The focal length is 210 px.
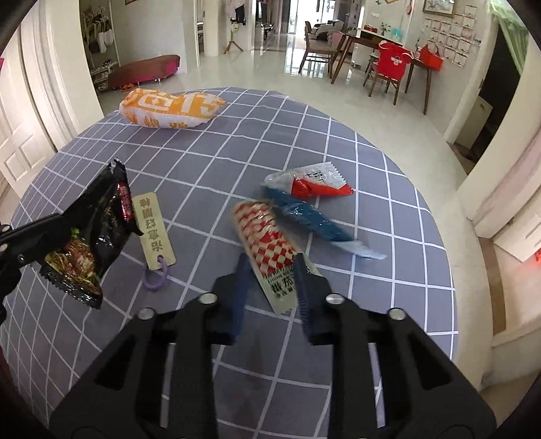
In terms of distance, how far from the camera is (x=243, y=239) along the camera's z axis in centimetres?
12.3

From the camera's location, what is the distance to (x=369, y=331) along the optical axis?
6.1 centimetres

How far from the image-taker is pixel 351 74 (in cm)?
269.9

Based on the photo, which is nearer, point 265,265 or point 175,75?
point 265,265

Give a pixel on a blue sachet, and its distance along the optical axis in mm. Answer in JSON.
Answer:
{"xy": [311, 220], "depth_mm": 132}

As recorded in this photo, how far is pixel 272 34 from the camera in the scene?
364.2cm

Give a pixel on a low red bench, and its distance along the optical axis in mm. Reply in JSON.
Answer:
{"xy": [145, 70], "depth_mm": 1976}

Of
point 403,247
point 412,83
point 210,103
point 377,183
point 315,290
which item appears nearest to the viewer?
point 315,290

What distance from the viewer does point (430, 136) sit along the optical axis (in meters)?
1.71

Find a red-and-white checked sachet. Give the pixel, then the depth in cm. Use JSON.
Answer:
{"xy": [266, 236], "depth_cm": 12.0}

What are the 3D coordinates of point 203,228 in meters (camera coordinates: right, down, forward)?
(-0.046, 0.014, 0.133)

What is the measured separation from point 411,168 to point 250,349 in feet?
5.44

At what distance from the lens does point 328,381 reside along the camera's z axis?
79 mm

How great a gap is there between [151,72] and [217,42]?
1.53 meters

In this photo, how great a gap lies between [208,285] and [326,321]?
0.07 metres

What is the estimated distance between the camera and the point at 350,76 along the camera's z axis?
103.42 inches

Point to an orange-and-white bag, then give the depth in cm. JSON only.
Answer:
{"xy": [168, 108], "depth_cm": 17.9}

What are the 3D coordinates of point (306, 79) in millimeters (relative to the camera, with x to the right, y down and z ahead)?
(429, -1635, 2255)

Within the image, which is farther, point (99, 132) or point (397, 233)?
point (99, 132)

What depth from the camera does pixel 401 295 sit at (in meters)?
0.11

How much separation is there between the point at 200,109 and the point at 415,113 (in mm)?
2950

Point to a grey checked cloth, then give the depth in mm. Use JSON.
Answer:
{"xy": [388, 236], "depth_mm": 135}
